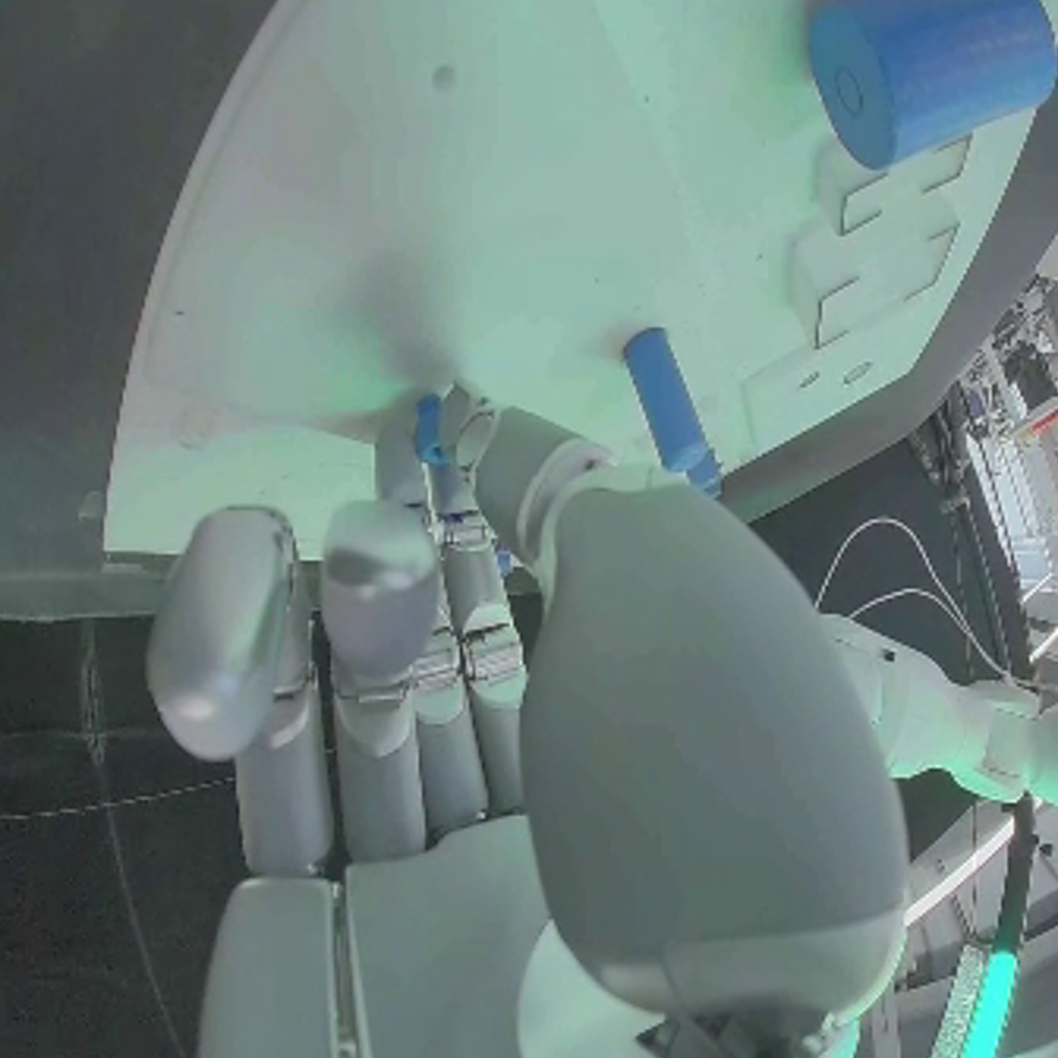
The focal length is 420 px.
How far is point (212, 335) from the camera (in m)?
0.080
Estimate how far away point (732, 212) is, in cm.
11.0
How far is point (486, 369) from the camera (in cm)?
14.1
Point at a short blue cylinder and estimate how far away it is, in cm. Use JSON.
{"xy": [665, 401], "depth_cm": 13.1}
